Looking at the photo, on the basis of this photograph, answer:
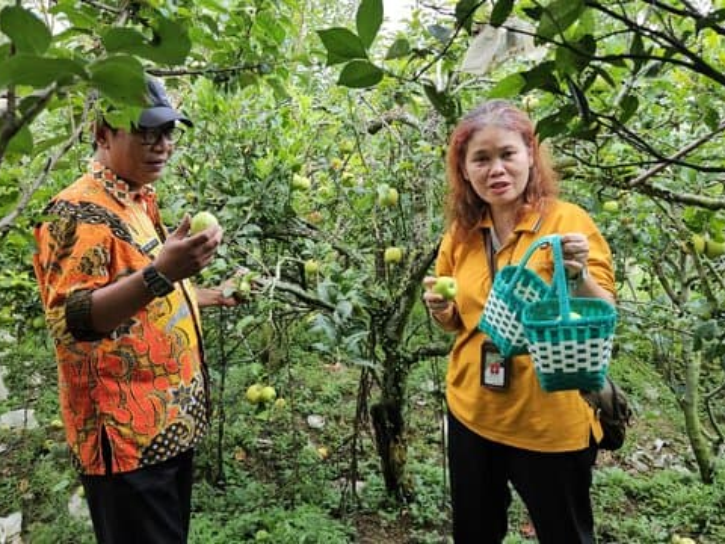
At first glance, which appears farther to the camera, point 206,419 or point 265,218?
point 265,218

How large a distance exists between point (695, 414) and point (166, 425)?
2963mm

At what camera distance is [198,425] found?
5.23 feet

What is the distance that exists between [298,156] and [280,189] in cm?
32

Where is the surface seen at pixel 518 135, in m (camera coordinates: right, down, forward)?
(0.42, -0.37, 1.61)

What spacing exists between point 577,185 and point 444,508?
1.64m

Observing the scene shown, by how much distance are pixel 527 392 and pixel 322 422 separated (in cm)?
256

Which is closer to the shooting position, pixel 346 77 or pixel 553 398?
pixel 346 77

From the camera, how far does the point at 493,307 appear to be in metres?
1.43

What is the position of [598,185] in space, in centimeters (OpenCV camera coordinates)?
(83, -31, 210)

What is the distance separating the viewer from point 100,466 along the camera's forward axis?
1430 mm

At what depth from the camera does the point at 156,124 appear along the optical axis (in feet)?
4.77

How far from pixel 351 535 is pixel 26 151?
2.49 metres

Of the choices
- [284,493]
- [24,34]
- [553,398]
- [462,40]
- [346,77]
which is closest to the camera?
[24,34]

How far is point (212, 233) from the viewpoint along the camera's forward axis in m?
1.22

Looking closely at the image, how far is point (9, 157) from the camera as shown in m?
0.74

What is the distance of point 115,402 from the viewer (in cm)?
141

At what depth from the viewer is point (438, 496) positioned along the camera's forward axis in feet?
9.88

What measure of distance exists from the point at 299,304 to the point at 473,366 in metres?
0.80

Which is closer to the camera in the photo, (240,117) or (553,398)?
(553,398)

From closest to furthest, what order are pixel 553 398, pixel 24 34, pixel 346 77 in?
pixel 24 34 → pixel 346 77 → pixel 553 398

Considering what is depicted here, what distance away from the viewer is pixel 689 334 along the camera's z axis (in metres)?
2.17

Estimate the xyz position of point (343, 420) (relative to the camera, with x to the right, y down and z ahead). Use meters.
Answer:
(-0.12, 0.98, 3.95)
